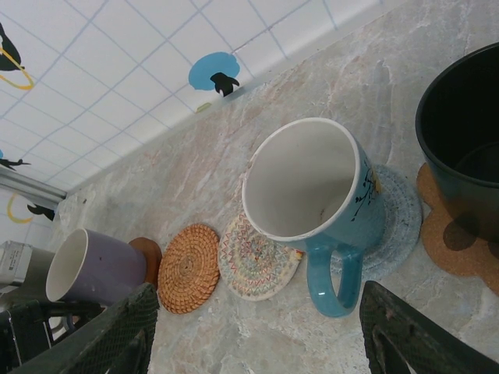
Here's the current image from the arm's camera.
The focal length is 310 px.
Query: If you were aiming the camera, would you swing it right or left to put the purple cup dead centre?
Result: left
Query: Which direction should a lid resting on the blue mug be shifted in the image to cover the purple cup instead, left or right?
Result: left
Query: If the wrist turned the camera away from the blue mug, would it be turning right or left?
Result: left
